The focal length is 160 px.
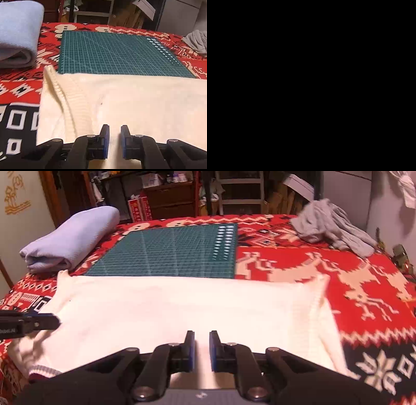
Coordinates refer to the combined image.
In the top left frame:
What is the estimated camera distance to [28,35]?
0.258 meters

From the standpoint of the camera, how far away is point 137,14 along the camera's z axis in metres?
1.550

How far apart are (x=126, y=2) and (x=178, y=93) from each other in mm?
1683

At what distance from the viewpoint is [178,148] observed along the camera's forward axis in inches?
3.11

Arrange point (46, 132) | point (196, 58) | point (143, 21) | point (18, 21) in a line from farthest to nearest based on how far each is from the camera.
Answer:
point (143, 21), point (196, 58), point (18, 21), point (46, 132)

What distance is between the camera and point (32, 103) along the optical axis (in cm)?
20.3

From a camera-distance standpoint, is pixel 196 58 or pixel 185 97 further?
pixel 196 58

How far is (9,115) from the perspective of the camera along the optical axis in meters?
0.179

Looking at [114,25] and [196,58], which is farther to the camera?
[114,25]

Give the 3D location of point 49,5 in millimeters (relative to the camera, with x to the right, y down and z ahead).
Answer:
(-565, -813, 1427)

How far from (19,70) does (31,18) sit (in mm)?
138

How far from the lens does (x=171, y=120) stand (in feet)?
0.630

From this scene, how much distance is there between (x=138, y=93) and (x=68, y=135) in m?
0.117

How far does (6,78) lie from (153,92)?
0.242 meters

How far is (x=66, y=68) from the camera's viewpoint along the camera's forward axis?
0.914 feet

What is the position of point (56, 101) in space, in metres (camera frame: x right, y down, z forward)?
(-0.060, 0.020, 0.192)

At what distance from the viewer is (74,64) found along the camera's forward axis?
0.293 m

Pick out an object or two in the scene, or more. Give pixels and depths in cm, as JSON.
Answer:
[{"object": "green gridded cutting mat", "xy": [116, 52], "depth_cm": 35.9}, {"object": "cream knitted sweater", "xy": [147, 105], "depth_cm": 20.5}]
